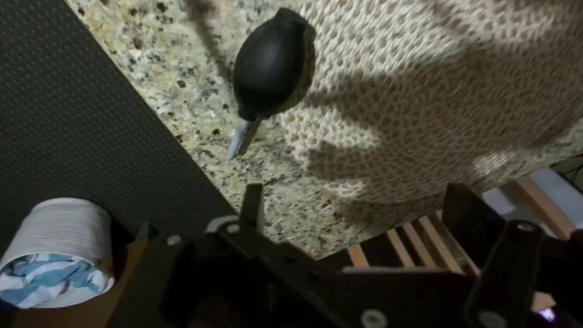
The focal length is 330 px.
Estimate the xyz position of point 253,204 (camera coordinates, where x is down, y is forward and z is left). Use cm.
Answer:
(1.6, 13.4, 1.6)

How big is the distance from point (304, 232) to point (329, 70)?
9.80 inches

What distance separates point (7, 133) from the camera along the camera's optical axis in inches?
50.19

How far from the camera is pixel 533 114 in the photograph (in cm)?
42.0

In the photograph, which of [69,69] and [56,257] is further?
[56,257]

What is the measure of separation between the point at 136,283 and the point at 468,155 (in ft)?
1.480

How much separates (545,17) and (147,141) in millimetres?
1420

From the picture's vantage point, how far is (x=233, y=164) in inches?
14.17

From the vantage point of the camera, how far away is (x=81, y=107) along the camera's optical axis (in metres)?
1.276

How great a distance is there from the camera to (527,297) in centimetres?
7.6

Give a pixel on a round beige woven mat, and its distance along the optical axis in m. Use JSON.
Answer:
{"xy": [446, 100], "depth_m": 0.370}

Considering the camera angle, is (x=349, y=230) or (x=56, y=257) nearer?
(x=349, y=230)

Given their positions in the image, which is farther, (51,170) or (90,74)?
(51,170)

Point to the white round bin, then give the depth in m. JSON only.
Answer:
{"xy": [69, 223], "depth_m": 1.425}

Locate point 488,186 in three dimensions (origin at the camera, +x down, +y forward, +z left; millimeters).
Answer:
(33, 512, -298)

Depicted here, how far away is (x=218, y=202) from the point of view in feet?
5.890

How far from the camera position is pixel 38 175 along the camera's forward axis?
142.5cm

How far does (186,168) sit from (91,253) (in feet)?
1.729

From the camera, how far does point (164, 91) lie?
0.287 m
